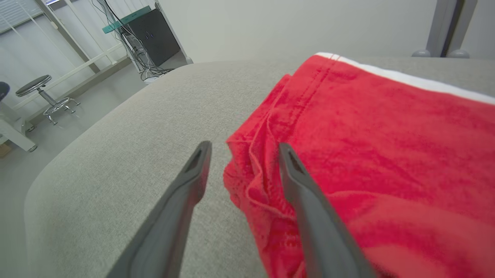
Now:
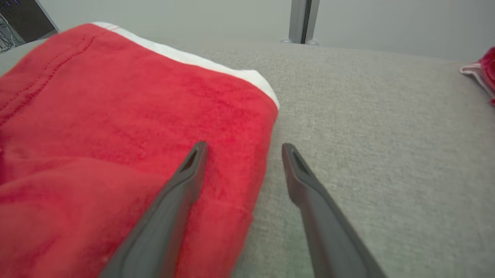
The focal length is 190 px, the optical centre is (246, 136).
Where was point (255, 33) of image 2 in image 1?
[380, 46]
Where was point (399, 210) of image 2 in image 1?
out of view
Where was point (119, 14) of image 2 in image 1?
[239, 41]
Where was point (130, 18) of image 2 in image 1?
[247, 44]
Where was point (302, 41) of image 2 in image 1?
[444, 51]
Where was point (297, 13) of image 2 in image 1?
[439, 21]
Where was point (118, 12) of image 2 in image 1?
[238, 40]
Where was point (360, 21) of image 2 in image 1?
out of view
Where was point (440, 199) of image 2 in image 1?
out of view
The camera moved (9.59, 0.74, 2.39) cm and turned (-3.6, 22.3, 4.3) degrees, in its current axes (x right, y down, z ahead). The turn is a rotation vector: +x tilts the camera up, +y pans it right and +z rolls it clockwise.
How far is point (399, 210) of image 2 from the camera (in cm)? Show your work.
Same point in image 1: out of view, so can't triangulate
Depth ≈ 10.0 cm
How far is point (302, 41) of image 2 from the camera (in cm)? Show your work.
Same point in image 1: (444, 51)
Lens distortion: too large to triangulate
Depth ≈ 52.5 cm
